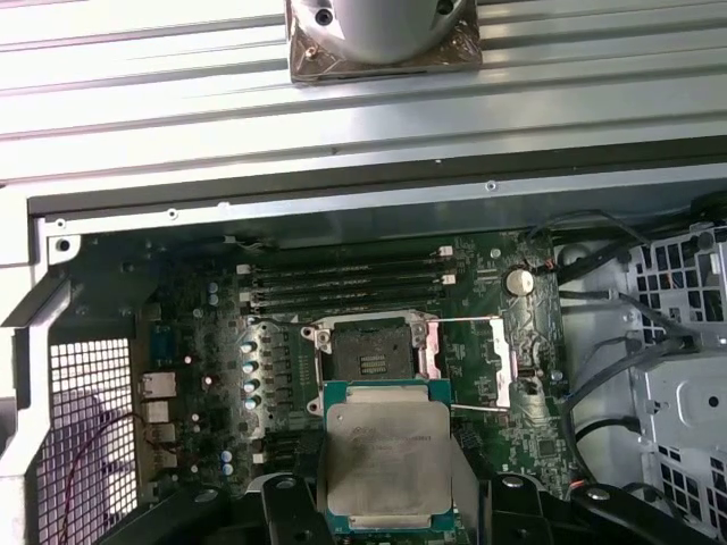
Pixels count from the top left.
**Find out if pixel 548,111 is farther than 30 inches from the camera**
No

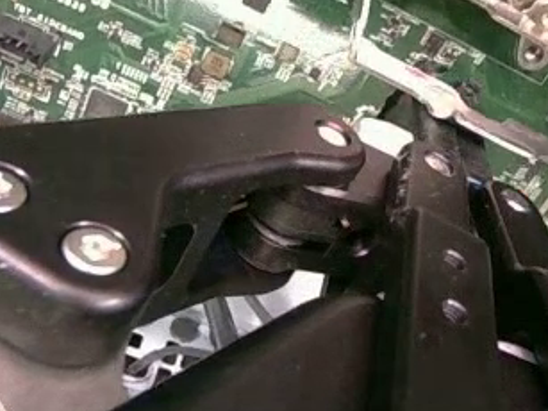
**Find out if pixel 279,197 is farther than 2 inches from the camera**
Yes

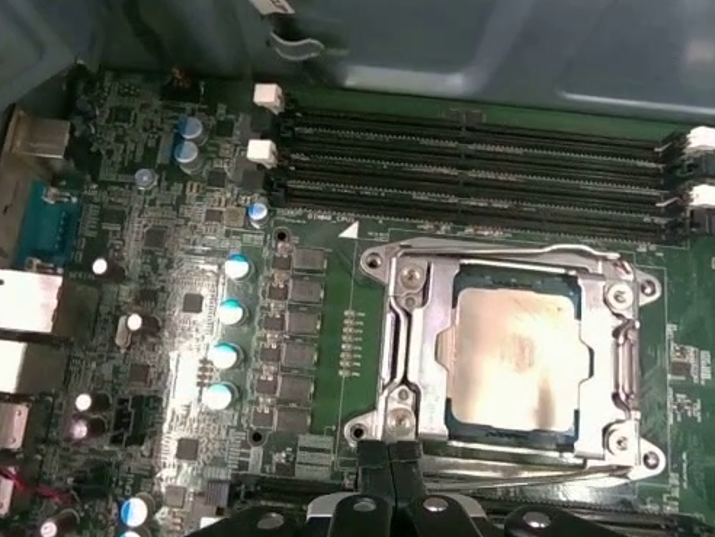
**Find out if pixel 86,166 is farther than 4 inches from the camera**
Yes

